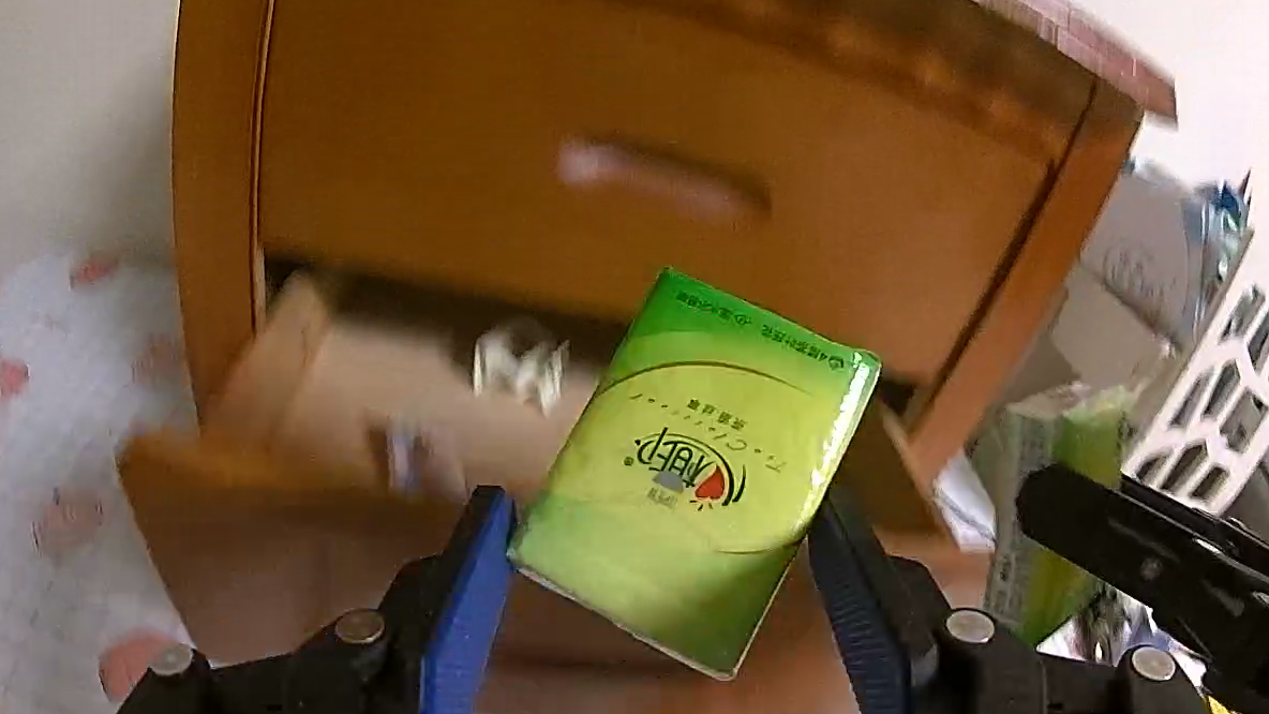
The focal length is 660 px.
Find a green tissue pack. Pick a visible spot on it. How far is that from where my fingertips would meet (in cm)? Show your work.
Where the fingertips would meet: pixel (655, 503), depth ≈ 13.1 cm
Green tissue pack: pixel (693, 465), depth ≈ 11.4 cm
Forward = object depth - fingertip depth = 11.4 - 13.1 = -1.7 cm
Right of the fingertips ≈ 0.7 cm
Down from the fingertips ≈ -1.1 cm
Distance = √(forward² + right² + down²) = √((-1.7)² + 0.7² + (-1.1)²) = 2.1 cm
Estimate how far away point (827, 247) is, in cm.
30.7
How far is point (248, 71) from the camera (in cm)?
21.9
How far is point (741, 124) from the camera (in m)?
0.270
